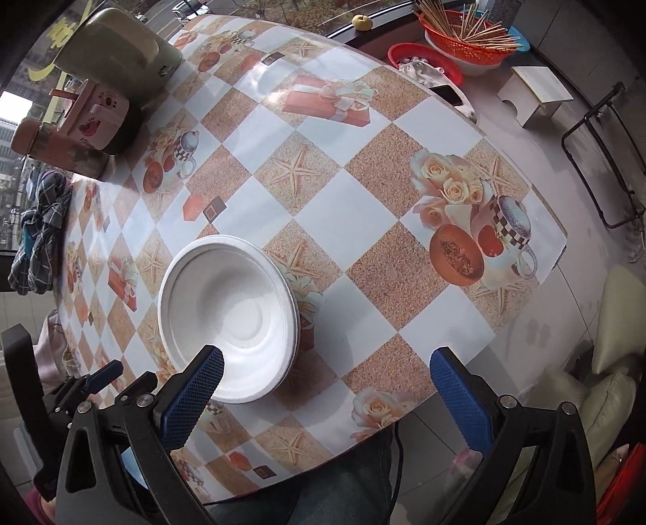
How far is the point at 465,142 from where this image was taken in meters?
0.173

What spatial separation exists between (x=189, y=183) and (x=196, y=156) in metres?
0.034

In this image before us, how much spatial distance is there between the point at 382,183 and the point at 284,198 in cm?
8.7

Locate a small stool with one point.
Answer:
(533, 92)

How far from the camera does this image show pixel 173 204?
24.1 cm

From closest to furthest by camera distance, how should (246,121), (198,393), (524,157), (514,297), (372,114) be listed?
(198,393) → (514,297) → (372,114) → (246,121) → (524,157)

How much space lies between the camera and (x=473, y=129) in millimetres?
172

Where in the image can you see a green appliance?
(118, 52)

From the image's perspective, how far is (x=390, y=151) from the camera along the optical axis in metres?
0.188

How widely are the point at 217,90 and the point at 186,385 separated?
13.08 inches

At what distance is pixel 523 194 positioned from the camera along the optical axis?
0.532 feet

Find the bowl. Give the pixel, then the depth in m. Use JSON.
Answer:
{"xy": [229, 315], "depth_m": 0.221}

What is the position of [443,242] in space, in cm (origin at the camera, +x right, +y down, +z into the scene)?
(9.4, -2.6, 18.1)

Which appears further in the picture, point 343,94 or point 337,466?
point 337,466

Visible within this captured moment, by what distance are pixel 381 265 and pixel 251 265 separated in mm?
103

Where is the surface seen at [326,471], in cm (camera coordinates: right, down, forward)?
(0.1, 23.9, 23.4)

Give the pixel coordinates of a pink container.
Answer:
[92,121]

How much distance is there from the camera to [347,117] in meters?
0.196

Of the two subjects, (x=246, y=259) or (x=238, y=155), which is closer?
(x=246, y=259)

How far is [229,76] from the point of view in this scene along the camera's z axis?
0.749ft

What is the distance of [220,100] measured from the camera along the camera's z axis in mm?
231
